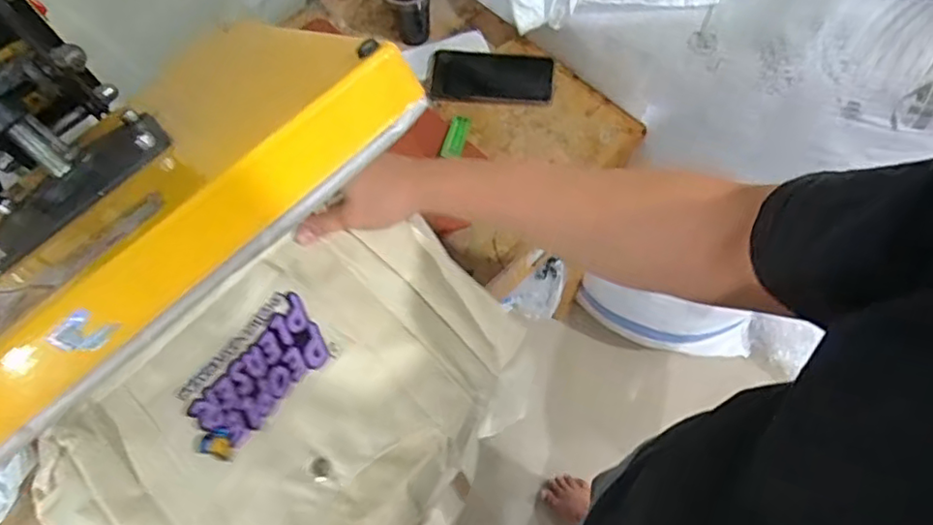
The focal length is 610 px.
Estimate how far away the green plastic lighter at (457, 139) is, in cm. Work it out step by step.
Opposite edges: (463, 116), (448, 158)
Actual span across the view: about 5.7 cm
Span in pixels = sqrt((463 - 448)^2 + (158 - 116)^2) = 45 px
Distance = focal length * actual span / span in pixels = 610 * 5.7 / 45 = 77.3 cm
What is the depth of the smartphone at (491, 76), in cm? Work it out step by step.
Opposite edges: (430, 74), (553, 82)
Actual span across the view: about 16.7 cm
Span in pixels = sqrt((553 - 430)^2 + (82 - 74)^2) = 123 px
Distance = focal length * actual span / span in pixels = 610 * 16.7 / 123 = 82.8 cm
